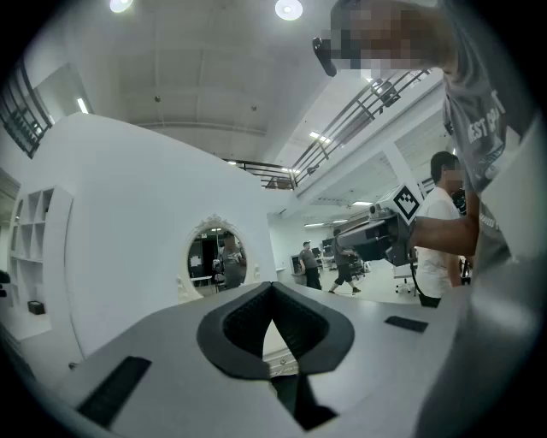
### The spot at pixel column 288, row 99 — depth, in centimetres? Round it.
298 cm

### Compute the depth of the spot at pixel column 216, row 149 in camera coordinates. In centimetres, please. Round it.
470 cm

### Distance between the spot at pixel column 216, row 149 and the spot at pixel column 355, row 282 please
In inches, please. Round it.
278 in

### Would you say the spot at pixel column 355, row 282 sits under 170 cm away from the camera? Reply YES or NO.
NO

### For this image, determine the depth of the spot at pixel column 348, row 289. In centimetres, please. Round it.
314 cm

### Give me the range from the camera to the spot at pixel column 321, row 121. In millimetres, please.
3542 mm

